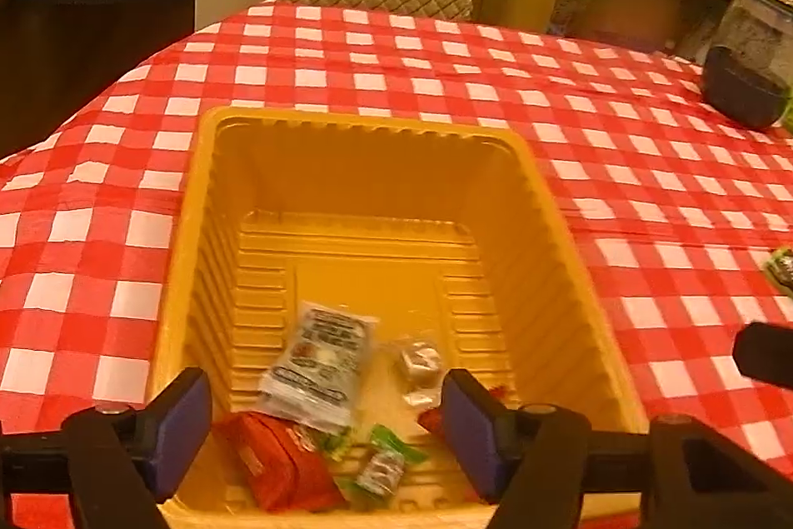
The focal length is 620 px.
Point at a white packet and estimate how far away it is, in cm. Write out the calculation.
Pixel: (321, 366)
Edge pixels: (278, 358), (362, 378)
Apparent size = √((362 − 278)² + (378 − 358)²) = 86 px
Physical size ≈ 4.1 cm
Distance = focal length × physical size / apparent size = 620 × 4.1 / 86 = 29.6 cm
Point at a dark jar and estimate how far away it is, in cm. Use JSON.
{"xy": [754, 62], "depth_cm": 59.5}
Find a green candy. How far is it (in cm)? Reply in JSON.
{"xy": [383, 461], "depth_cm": 27.8}
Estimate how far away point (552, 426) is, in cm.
9.4
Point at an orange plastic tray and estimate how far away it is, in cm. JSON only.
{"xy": [362, 124], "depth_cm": 39.7}
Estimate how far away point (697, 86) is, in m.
0.706
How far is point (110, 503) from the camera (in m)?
0.071
